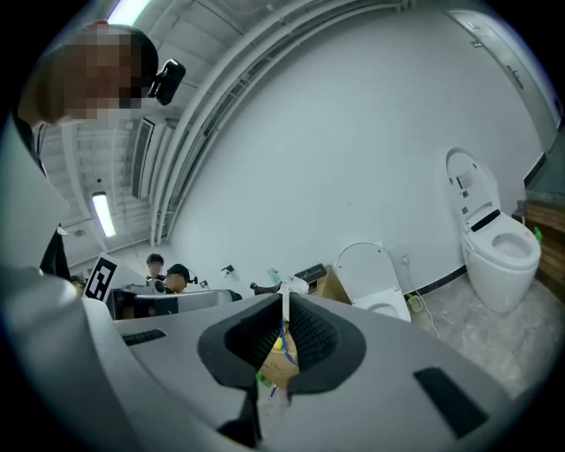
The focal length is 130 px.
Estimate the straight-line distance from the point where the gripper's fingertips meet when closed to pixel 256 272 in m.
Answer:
1.639

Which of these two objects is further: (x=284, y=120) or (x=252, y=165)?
(x=252, y=165)

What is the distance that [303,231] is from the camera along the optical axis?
121.0 cm

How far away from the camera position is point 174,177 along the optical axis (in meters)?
1.519

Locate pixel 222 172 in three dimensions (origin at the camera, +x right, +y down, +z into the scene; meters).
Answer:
(-0.792, -0.681, 1.535)

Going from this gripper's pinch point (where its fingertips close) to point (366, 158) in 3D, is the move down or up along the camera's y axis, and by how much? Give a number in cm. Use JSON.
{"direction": "up", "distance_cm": 56.0}

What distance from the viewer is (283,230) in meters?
1.304

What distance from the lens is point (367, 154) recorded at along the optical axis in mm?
833

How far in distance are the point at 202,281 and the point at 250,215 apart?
2126 mm

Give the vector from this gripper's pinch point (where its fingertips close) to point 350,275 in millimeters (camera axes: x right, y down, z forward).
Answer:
(466, 295, 744)

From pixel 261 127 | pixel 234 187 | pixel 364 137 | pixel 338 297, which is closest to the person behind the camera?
pixel 364 137

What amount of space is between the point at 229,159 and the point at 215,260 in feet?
5.096

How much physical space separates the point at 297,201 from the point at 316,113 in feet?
2.609

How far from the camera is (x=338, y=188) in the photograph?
3.251ft

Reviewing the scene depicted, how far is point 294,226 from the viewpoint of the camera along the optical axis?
1240 millimetres

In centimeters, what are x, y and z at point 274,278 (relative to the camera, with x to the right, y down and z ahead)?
(-9.7, 48.7, 119.2)

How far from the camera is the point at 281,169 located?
3.857ft

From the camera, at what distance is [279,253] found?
4.561ft

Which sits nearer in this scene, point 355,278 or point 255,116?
point 355,278

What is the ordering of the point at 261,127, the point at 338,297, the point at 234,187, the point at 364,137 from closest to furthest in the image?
the point at 364,137
the point at 338,297
the point at 261,127
the point at 234,187

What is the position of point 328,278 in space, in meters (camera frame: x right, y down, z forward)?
(0.355, 0.420, 1.002)

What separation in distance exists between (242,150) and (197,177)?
1.023 m

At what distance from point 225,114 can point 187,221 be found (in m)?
1.928

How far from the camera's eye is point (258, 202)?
4.504ft

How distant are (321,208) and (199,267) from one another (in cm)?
256.3

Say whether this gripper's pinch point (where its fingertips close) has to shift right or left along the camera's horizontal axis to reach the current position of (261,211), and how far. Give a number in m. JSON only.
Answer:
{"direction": "left", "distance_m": 0.231}

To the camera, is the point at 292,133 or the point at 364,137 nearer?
the point at 364,137
